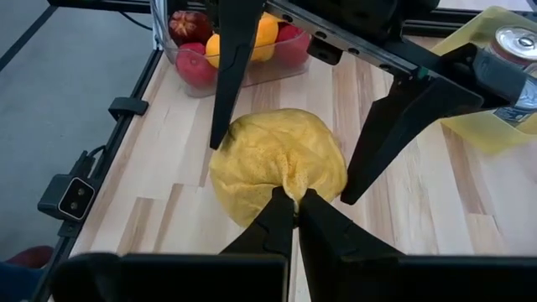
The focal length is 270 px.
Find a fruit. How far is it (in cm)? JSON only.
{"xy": [197, 67], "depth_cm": 41.5}
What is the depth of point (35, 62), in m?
1.69
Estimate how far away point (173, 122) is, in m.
0.43
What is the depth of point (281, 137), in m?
0.13
